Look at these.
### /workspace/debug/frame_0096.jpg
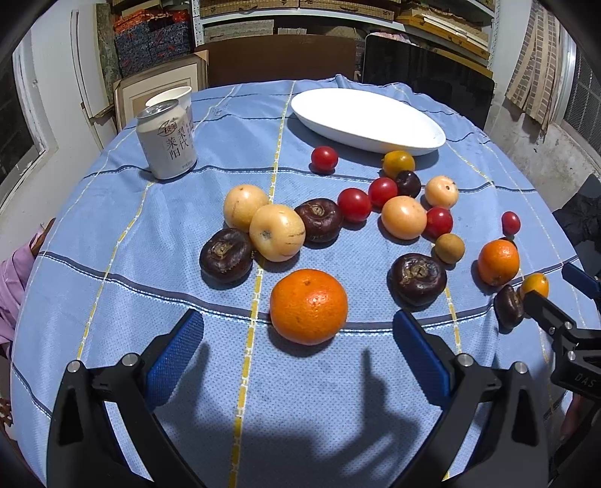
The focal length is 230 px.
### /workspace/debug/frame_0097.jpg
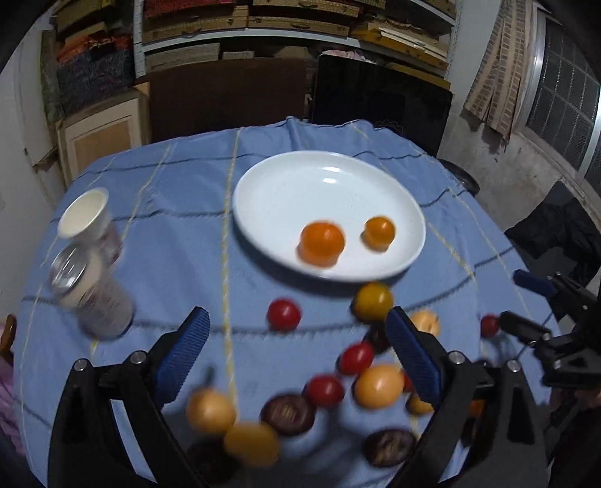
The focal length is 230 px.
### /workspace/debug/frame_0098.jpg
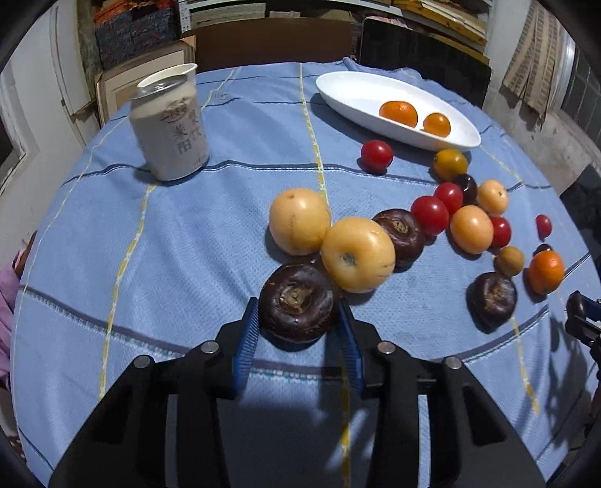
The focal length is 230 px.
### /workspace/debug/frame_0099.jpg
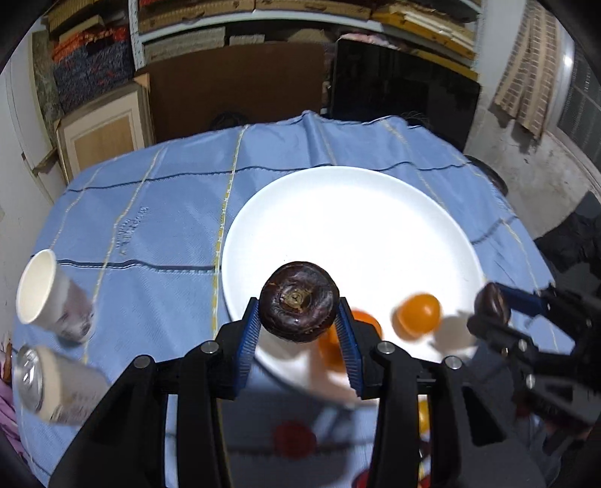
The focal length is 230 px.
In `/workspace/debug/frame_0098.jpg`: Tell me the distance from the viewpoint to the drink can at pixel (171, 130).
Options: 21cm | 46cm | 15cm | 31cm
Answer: 15cm
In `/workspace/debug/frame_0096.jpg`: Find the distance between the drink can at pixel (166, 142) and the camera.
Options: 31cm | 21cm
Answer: 21cm
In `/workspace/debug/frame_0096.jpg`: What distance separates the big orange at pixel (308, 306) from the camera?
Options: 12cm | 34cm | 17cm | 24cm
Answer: 12cm
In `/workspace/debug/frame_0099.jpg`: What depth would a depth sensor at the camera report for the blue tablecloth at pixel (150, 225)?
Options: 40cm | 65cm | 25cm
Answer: 25cm
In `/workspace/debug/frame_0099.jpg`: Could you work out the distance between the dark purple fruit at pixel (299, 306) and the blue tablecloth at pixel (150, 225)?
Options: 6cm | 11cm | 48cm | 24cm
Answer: 24cm
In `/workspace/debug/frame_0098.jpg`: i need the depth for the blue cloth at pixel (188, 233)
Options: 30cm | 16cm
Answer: 16cm
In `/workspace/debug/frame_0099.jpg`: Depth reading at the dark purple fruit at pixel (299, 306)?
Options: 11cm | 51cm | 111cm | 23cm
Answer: 11cm
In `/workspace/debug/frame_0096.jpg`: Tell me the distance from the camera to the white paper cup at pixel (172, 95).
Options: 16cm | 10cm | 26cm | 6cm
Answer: 26cm
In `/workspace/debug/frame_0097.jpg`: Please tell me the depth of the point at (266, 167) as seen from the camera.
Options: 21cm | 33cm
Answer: 33cm
